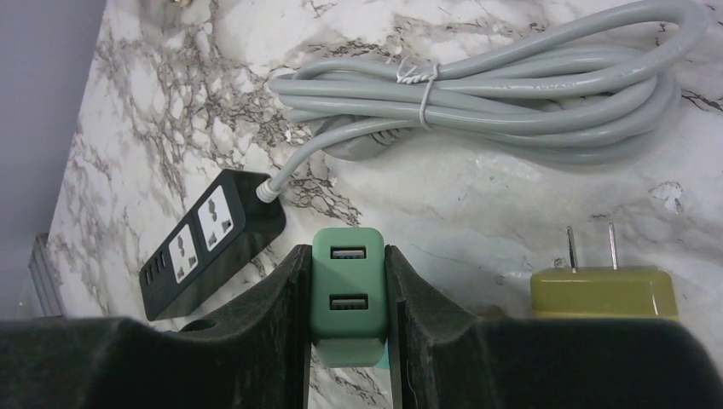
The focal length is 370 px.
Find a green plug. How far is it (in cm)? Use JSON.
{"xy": [339, 251], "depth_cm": 12.9}
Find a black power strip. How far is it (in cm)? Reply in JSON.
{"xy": [232, 225], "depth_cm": 23.6}
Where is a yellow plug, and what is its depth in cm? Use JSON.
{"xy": [613, 291], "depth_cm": 11.7}
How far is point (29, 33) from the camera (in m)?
0.50
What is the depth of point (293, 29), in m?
0.26
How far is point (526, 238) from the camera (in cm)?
15.9
